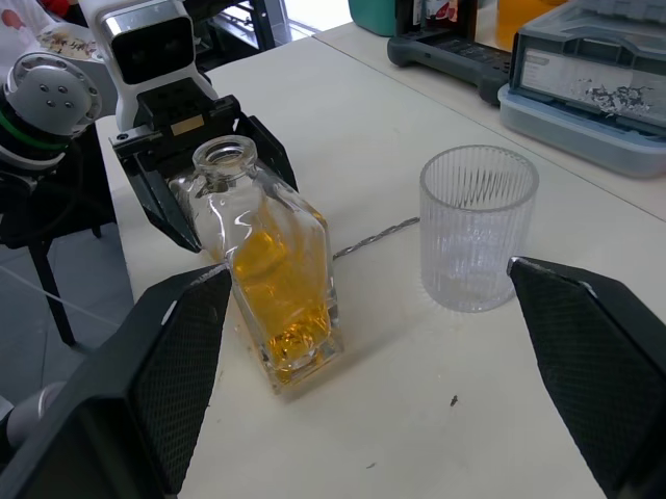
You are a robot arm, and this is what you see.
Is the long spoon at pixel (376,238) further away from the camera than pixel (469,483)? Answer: yes
